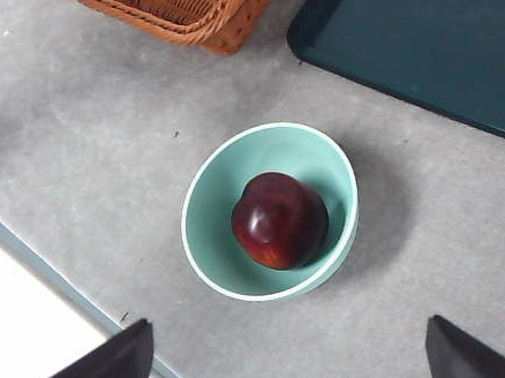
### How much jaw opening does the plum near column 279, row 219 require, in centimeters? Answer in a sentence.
A grasp on the plum near column 279, row 219 requires a jaw opening of about 6 centimeters.

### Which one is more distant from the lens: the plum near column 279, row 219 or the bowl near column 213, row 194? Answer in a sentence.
Of the plum near column 279, row 219 and the bowl near column 213, row 194, the camera is farther from the bowl.

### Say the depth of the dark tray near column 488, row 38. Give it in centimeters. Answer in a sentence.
The distance from the camera to the dark tray near column 488, row 38 is 37 centimeters.

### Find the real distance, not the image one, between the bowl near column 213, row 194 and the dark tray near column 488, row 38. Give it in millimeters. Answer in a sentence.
Measured point to point, the bowl near column 213, row 194 and the dark tray near column 488, row 38 are 224 millimeters apart.

